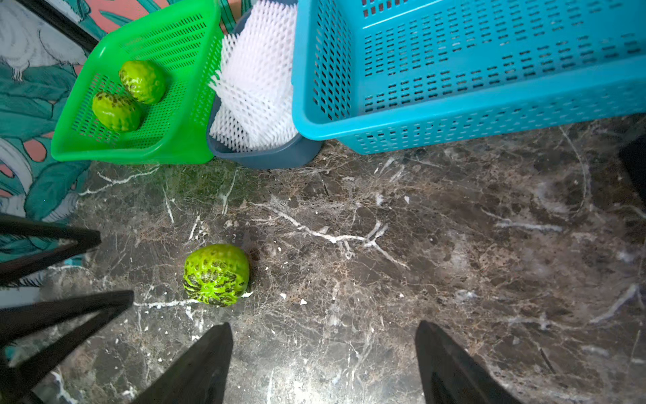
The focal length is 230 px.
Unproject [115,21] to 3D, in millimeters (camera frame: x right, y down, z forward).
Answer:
(-471, -400, 522)

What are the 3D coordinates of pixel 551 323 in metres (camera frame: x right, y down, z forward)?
(0.192, 0.089, 0.187)

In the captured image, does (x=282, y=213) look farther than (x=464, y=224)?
Yes

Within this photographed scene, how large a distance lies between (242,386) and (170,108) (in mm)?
496

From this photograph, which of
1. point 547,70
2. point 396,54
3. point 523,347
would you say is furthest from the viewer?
point 396,54

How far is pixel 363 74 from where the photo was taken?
1.034 ft

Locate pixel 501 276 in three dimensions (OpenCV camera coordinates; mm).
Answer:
(166, 59, 207)

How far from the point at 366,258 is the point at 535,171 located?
18.2cm

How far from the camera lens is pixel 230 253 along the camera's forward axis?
276 mm

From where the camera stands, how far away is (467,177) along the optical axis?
0.239m

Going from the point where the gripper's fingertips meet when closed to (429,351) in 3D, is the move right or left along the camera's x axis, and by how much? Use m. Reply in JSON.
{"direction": "right", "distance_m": 0.040}

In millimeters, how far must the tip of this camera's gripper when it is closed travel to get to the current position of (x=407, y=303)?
165

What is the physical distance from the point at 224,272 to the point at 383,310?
18.1 centimetres

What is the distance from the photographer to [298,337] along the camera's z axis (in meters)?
0.261

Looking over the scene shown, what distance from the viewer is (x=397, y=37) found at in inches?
12.25

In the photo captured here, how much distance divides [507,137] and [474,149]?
3.1 cm

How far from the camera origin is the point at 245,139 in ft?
1.054

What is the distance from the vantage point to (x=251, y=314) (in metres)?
0.290

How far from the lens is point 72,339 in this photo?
0.487 ft

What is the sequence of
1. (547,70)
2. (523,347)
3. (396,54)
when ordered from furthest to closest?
(396,54) > (547,70) > (523,347)

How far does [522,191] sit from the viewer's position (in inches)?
8.59

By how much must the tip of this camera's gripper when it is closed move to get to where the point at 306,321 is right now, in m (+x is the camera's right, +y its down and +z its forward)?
(-0.016, 0.072, 0.167)

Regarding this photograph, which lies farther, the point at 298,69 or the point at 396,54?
the point at 396,54

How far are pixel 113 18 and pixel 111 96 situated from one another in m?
0.217

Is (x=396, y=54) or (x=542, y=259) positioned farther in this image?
(x=396, y=54)

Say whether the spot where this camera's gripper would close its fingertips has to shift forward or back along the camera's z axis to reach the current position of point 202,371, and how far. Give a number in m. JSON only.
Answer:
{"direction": "back", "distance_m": 0.020}

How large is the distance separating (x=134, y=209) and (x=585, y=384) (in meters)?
0.637
